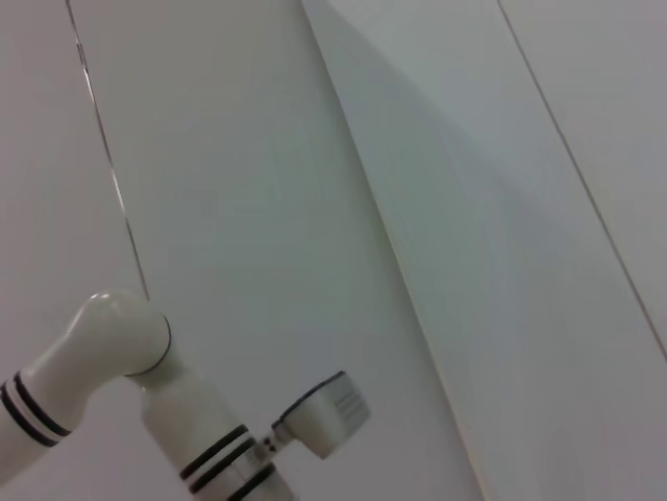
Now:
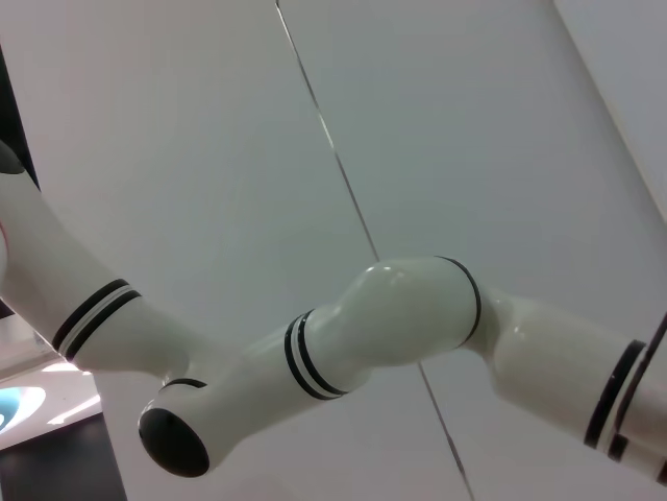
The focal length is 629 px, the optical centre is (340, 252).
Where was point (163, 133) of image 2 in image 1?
out of view
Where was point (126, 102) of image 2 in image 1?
out of view
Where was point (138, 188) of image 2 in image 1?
out of view
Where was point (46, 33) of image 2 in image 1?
out of view
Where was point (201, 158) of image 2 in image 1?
out of view
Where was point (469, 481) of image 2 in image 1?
out of view
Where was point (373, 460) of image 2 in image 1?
out of view
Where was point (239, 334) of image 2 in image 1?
out of view
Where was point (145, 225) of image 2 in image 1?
out of view
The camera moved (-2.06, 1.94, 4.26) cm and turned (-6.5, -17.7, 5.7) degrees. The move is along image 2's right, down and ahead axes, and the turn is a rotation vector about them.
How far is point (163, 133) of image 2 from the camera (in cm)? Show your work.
In image 1: out of view, so can't triangulate
Depth ≈ 92.0 cm
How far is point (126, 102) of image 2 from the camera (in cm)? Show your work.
In image 1: out of view, so can't triangulate
Depth ≈ 93.2 cm
